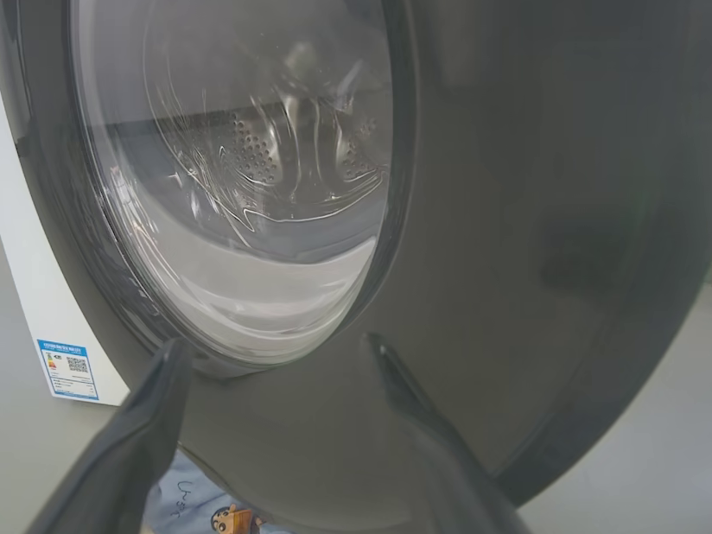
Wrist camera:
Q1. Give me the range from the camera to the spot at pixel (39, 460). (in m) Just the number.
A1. 0.478

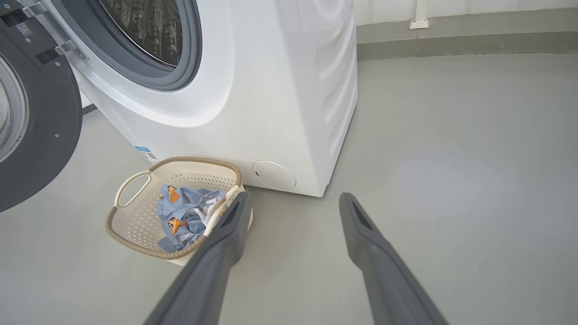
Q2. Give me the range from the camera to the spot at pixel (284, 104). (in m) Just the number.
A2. 0.336

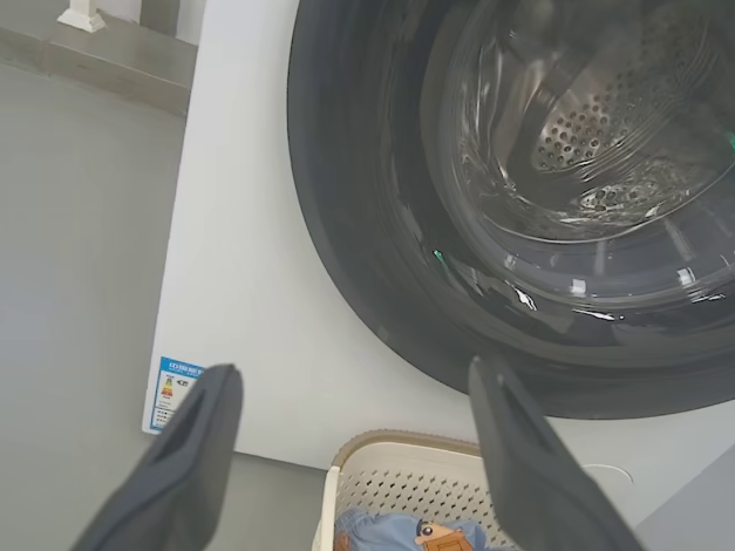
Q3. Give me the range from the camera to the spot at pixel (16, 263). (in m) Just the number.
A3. 0.688

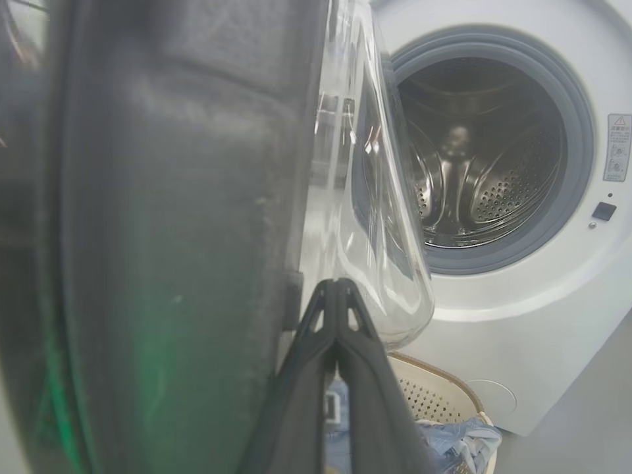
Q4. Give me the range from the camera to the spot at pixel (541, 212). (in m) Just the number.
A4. 0.409

